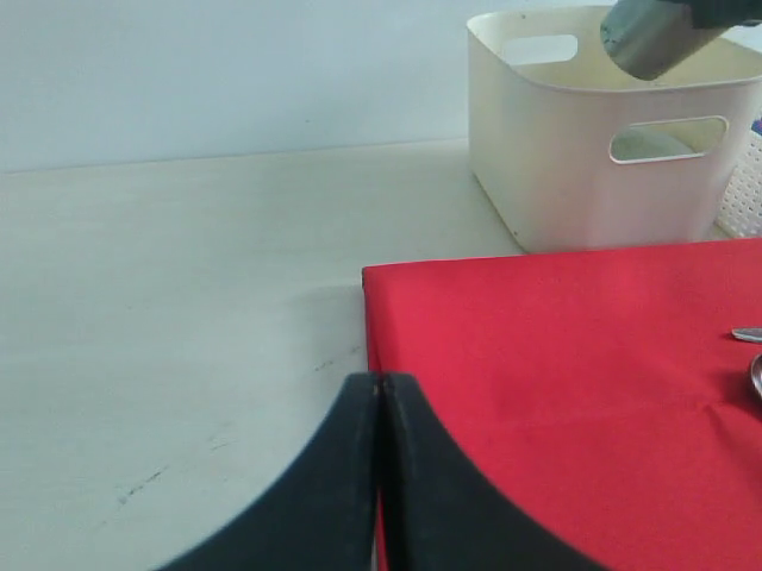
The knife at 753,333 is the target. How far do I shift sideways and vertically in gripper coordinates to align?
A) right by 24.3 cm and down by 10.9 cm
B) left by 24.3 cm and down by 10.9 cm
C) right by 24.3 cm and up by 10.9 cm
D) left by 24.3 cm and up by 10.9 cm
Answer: A
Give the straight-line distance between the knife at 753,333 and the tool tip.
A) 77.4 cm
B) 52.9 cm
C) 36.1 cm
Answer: C
